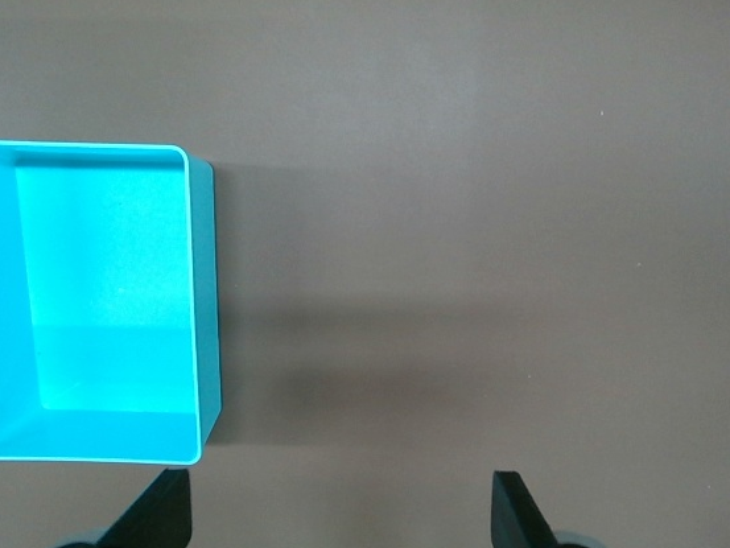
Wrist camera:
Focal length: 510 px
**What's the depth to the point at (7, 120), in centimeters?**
Estimated at 56.5 cm.

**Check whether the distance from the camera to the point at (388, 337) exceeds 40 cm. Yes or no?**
yes

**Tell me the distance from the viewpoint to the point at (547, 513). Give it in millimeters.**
It's 628 mm away.

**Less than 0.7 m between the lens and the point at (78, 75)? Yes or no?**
yes

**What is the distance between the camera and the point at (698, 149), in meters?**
I'd estimate 0.551 m.

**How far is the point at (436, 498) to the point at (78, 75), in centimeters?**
About 63.5 cm.

